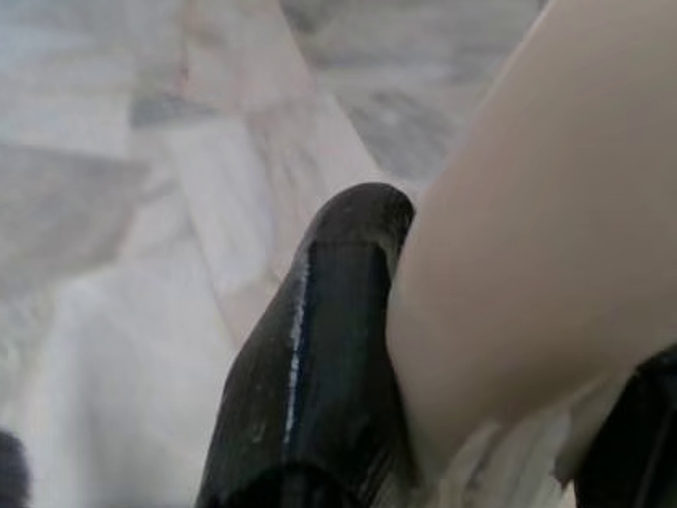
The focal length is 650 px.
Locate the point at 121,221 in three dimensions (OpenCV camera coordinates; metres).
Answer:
(-0.325, -0.050, 0.992)

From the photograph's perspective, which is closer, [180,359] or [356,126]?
[180,359]

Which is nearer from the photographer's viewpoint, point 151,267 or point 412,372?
point 412,372

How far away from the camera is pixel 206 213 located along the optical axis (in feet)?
3.26

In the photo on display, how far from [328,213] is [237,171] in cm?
97.4

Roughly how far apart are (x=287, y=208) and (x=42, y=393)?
40.9 cm

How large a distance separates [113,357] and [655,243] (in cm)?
88.0

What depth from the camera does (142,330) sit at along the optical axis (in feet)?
2.92

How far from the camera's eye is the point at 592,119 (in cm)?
6.0

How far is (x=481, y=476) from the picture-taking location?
2.63 inches

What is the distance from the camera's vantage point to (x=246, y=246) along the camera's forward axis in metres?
0.95

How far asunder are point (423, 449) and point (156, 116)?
1.13 m

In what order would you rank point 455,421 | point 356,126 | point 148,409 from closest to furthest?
1. point 455,421
2. point 148,409
3. point 356,126

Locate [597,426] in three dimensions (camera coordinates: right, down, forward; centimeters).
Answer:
(2.8, 1.8, 6.9)

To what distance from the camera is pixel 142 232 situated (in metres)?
0.98

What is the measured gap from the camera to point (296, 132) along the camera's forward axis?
3.555 feet

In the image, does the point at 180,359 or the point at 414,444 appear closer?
the point at 414,444

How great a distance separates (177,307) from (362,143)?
395 mm

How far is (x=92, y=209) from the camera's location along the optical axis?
1006mm

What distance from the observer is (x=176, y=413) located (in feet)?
2.72

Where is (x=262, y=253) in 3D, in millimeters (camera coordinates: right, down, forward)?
(-108, -1, 946)

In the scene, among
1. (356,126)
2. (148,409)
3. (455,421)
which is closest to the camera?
(455,421)
